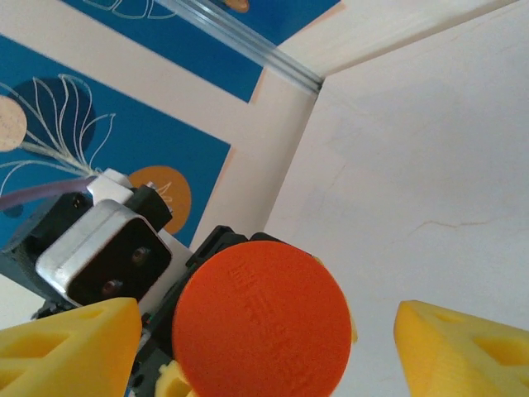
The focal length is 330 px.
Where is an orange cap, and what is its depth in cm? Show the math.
Location: (263, 327)
Endpoints: (173, 319), (350, 319)
Size in pixels = 350 − 173 = 177 px
Actual size ≈ 4.8 cm
Depth = focal length × actual size / size in pixels = 330 × 4.8 / 177 = 8.9 cm
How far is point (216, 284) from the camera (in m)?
0.093
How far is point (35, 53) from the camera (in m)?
0.614
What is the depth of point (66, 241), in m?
0.130
